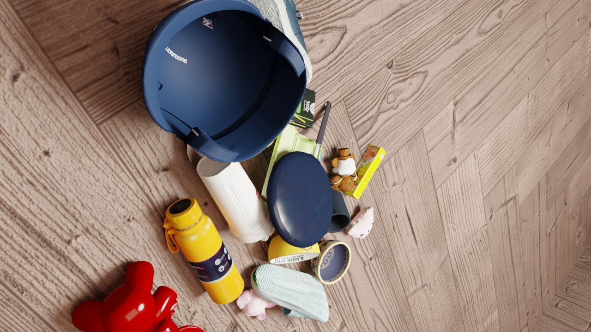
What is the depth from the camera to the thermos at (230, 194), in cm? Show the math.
Edge pixels: (206, 156), (254, 242)
Physical span across the view ≈ 19.1 cm
Span in the image = √((254 - 206)² + (242 - 156)²) = 98 px
Focal length ≈ 420 px
Distance = focal length × physical span / span in the image = 420 × 19.1 / 98 = 81.9 cm
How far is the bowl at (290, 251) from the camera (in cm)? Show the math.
Edge pixels: (268, 249), (320, 250)
Physical span across the view ≈ 11.9 cm
Span in the image = √((320 - 268)² + (250 - 249)²) = 52 px
Distance = focal length × physical span / span in the image = 420 × 11.9 / 52 = 96.1 cm
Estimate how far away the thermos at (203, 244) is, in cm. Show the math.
Edge pixels: (173, 202), (227, 303)
Physical span across the view ≈ 22.5 cm
Span in the image = √((227 - 173)² + (303 - 202)²) = 115 px
Distance = focal length × physical span / span in the image = 420 × 22.5 / 115 = 82.2 cm
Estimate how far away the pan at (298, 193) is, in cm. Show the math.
Edge pixels: (300, 151), (301, 248)
Physical span across the view ≈ 20.8 cm
Span in the image = √((301 - 300)² + (248 - 151)²) = 97 px
Distance = focal length × physical span / span in the image = 420 × 20.8 / 97 = 90.1 cm
